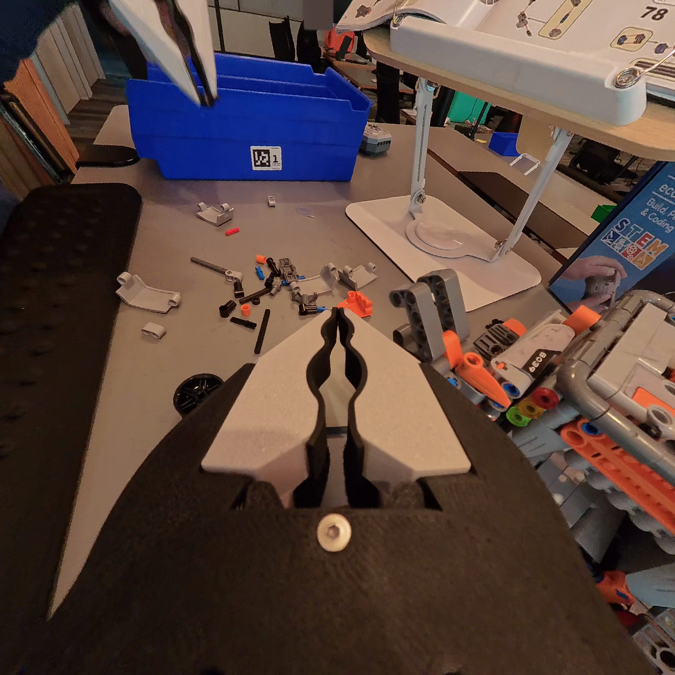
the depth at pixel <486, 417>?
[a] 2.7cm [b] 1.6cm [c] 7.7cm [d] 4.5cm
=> c
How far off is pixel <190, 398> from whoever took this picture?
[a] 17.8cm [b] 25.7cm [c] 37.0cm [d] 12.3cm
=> a
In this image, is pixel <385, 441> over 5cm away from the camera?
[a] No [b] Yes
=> b
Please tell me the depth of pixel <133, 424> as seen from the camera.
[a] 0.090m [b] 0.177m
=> b
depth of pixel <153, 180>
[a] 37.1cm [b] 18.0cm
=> a
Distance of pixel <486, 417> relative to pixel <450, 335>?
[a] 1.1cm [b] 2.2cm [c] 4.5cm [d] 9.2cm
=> c
